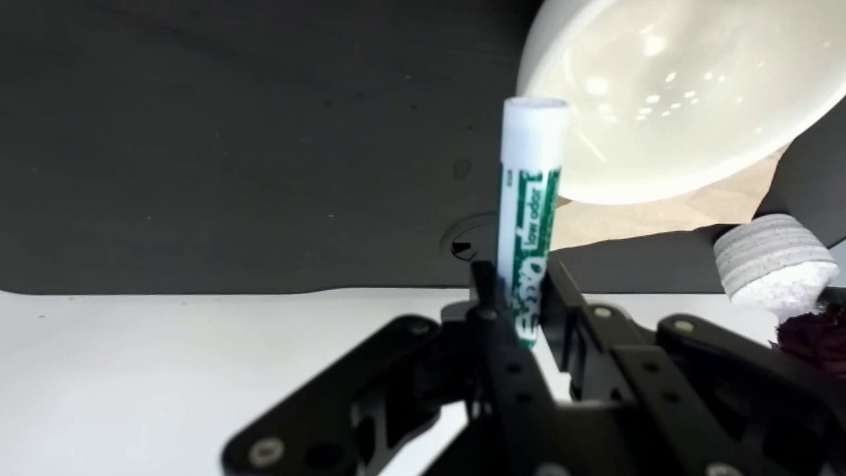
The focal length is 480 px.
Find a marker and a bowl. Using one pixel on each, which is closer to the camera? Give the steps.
Marker: pixel (536, 116), depth: about 12.6 cm
Bowl: pixel (694, 80), depth: about 23.4 cm
Compare the depths: 12.6 < 23.4
Closer: marker
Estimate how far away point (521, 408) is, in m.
0.086
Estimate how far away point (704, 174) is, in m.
0.229
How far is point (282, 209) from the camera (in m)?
0.312
